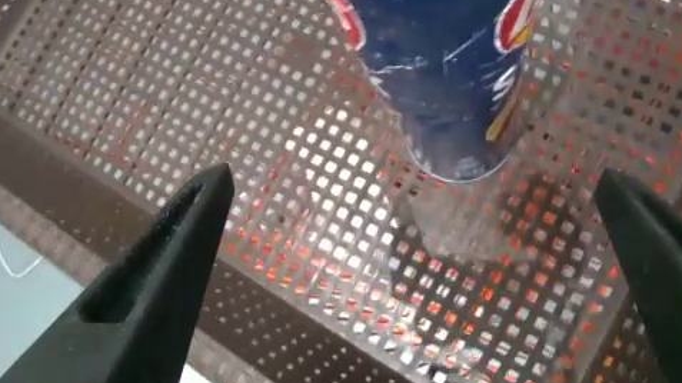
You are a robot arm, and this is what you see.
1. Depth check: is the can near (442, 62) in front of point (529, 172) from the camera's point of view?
Yep
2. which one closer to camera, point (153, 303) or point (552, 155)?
Point (153, 303)
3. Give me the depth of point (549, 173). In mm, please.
266 millimetres
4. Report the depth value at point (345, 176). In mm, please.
302 millimetres
